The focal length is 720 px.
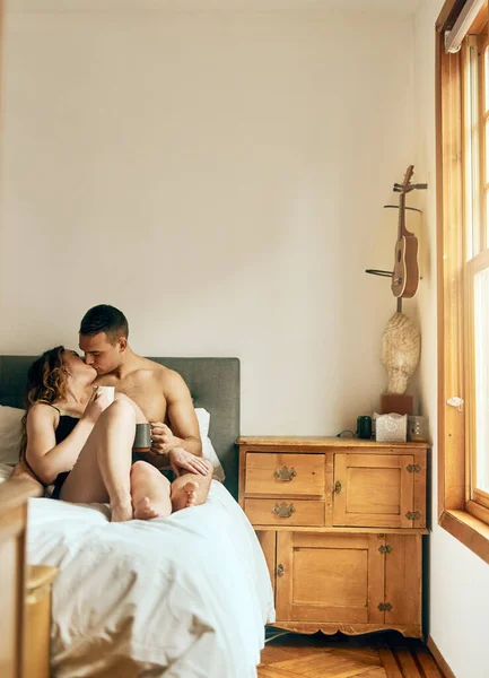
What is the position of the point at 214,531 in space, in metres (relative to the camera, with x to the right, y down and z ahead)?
(-0.09, 0.57, 2.14)

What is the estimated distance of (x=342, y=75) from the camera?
3.64 m

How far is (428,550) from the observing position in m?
3.15

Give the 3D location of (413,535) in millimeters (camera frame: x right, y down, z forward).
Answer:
(726, 840, 3078)

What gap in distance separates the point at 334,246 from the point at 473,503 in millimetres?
1453

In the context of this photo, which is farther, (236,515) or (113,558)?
(236,515)

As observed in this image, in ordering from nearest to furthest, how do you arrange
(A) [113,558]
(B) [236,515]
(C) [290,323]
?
1. (A) [113,558]
2. (B) [236,515]
3. (C) [290,323]

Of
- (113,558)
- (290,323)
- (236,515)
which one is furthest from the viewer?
(290,323)

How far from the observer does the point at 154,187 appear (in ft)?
11.9

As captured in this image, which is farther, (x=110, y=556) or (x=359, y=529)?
(x=359, y=529)

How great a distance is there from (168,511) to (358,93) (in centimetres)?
237

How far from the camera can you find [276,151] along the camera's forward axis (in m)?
3.63

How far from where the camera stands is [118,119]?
3664 millimetres

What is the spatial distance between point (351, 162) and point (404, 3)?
795 mm

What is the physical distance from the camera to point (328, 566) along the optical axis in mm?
3094

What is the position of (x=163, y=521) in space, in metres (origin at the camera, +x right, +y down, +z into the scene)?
(-0.24, 0.54, 2.11)

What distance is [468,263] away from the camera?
9.18ft

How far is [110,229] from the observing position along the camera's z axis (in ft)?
11.9

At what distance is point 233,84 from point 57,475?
217 centimetres

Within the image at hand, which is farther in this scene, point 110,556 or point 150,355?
point 150,355

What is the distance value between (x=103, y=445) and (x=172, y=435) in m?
0.73

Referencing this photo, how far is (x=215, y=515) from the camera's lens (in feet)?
7.79

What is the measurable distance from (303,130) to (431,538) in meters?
2.05
